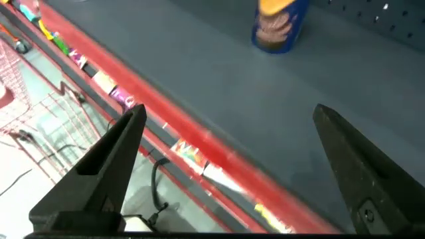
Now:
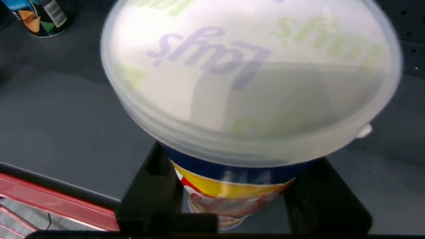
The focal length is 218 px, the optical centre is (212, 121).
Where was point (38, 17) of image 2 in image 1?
out of view
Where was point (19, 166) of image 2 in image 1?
[105, 42]
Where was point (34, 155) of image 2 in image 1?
[115, 38]
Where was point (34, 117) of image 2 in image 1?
[122, 16]
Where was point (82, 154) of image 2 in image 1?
[143, 47]
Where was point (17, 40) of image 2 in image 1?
out of view
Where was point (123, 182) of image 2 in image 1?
[163, 71]
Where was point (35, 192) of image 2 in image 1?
[109, 62]
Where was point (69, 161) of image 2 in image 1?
[134, 48]
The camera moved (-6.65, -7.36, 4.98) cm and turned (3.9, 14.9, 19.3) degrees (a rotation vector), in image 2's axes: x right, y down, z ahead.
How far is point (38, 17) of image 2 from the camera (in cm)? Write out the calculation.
Same point in image 1: out of view, so can't triangulate
Depth by eye ≈ 31.0 cm
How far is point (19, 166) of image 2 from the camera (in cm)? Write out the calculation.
Same point in image 1: (105, 42)
Lens distortion: small
Corrected for the turn = (105, 42) rotated by (-3.9, -14.9, -19.3) degrees = (3, 101)
Parallax in y = 101 − 166 = -65 px
Pixels from centre = 101 − 121 = -20 px
Depth = (focal length × move down − pixels from centre × move ahead) / parallax = (218 × (-7.36) − (-20) × 4.98) / (-65) = (-1604.48 − (-99.6)) / (-65) = -1504.88 / (-65) = 23.2 cm
